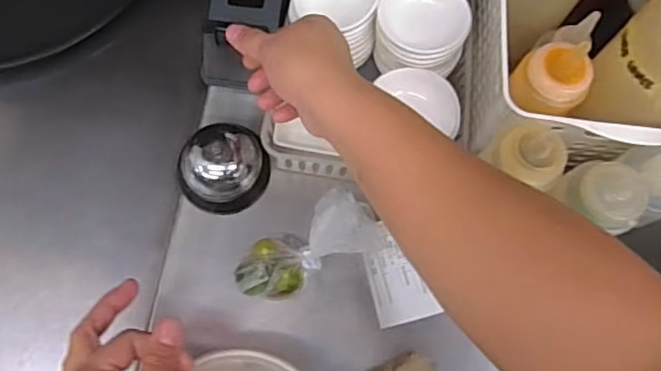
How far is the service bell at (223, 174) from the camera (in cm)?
53.5
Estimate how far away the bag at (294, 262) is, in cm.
46.8
